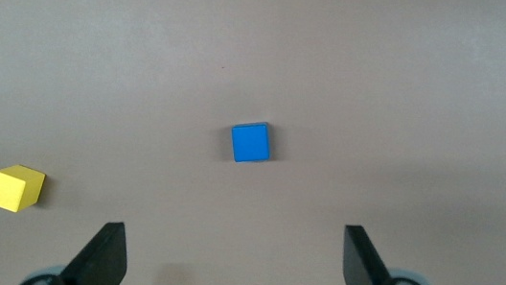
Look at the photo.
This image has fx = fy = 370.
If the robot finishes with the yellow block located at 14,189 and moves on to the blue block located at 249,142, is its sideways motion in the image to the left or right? right
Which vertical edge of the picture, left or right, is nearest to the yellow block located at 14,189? left
